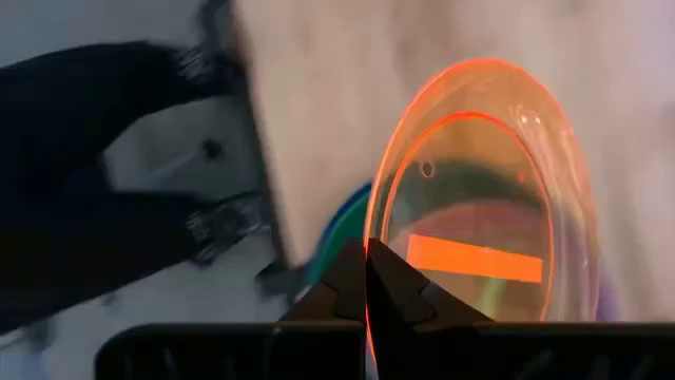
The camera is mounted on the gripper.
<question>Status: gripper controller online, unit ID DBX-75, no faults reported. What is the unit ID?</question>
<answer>The unit ID is DBX-75.</answer>
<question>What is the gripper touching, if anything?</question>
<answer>It seems to be at the edge of a see-through orange object with a rounded rim.</answer>
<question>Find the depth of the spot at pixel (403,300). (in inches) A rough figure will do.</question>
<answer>3</answer>
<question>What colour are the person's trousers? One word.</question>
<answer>Black</answer>
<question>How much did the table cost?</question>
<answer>Can't tell from the photo.</answer>
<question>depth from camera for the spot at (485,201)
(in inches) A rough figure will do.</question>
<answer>6</answer>
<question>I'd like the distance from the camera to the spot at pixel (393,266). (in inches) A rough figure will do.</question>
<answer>3</answer>
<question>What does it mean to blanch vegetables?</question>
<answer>Boil briefly, then chill in ice water.</answer>
